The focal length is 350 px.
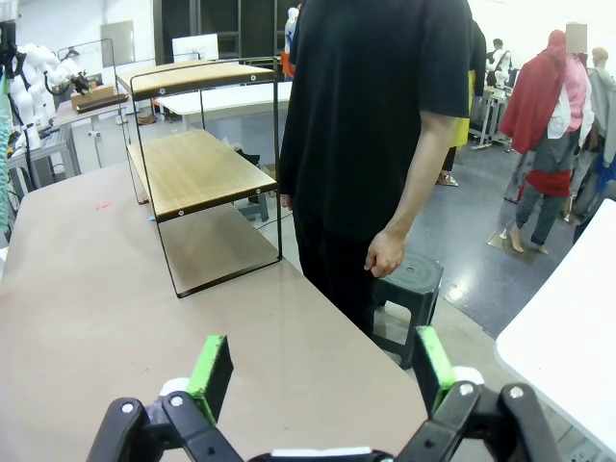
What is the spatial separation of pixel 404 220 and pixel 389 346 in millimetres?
825

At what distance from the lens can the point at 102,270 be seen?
0.60 meters

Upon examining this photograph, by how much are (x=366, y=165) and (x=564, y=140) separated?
1813mm

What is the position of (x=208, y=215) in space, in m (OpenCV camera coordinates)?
(-0.234, -0.058, 0.791)

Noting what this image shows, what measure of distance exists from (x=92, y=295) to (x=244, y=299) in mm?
290

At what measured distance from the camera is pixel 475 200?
2795mm

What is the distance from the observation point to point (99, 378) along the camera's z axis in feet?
1.33

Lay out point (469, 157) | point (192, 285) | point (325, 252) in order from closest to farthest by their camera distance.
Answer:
point (192, 285)
point (325, 252)
point (469, 157)

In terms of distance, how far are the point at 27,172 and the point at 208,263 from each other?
2.16 meters

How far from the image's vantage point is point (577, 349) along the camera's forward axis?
44.6 centimetres

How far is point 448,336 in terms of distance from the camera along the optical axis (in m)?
1.55

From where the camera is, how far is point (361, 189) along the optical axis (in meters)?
0.72

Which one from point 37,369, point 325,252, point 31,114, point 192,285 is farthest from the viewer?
point 31,114

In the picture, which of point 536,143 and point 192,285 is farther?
point 536,143

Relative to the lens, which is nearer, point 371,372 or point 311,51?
point 371,372

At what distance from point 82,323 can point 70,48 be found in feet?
19.78

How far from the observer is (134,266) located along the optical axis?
0.62 metres

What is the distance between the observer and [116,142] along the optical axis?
369.0 cm

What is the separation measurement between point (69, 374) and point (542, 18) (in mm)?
5867

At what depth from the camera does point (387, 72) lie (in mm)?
576

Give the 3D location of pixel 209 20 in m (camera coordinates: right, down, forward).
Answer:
(-2.011, -4.458, 5.877)

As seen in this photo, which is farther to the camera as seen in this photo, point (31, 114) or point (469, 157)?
point (469, 157)

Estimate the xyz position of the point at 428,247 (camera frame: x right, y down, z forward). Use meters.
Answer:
(0.790, 0.053, 2.182)
